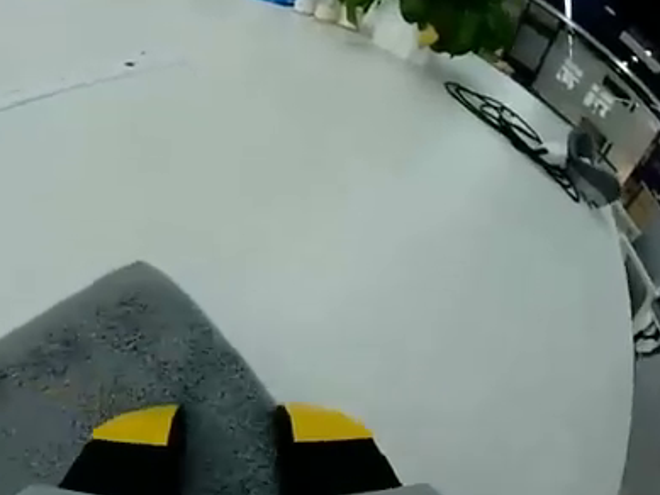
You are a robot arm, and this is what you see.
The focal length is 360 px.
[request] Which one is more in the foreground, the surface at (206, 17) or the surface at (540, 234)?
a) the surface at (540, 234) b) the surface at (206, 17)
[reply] a
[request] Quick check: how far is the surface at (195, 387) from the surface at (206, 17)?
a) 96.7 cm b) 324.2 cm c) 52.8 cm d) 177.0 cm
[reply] c
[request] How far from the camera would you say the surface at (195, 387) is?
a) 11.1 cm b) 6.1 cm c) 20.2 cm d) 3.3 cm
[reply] a
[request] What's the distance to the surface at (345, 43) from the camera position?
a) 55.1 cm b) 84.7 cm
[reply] a
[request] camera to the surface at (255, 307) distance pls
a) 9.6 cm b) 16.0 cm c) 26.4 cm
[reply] b
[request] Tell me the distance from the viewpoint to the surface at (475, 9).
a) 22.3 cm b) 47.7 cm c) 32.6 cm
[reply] b
